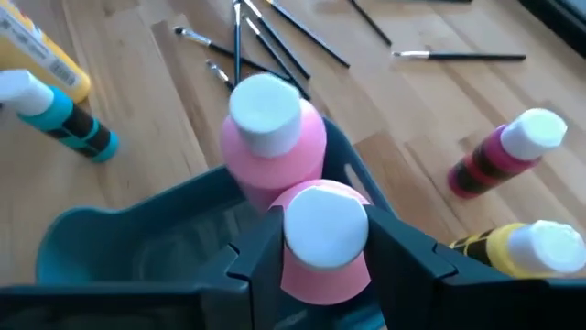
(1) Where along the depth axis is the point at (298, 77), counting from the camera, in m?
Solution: About 0.318 m.
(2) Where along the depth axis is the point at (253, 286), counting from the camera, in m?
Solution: About 0.063 m.
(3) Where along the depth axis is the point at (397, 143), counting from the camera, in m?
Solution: About 0.286 m.
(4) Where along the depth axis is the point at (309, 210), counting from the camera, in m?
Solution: About 0.095 m.
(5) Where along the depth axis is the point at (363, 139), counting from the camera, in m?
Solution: About 0.288 m.
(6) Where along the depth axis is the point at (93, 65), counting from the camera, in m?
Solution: About 0.332 m.
